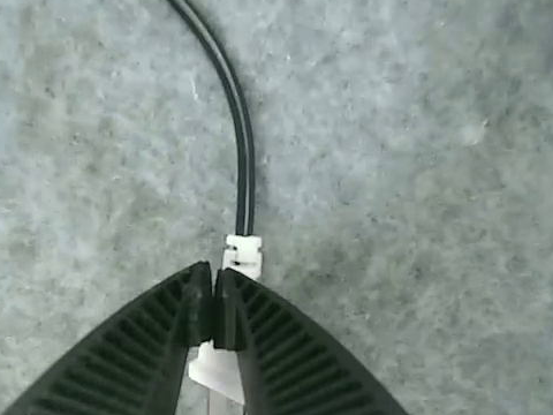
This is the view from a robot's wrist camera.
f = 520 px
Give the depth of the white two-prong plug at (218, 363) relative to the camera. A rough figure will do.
Approximately 0.13m.
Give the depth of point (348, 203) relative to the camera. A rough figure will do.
Approximately 0.14m.
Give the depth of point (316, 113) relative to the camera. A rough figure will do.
Approximately 0.14m.
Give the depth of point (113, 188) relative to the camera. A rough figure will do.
Approximately 0.13m.
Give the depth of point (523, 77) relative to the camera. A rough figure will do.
Approximately 0.15m.
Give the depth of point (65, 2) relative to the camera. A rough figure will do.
Approximately 0.12m.
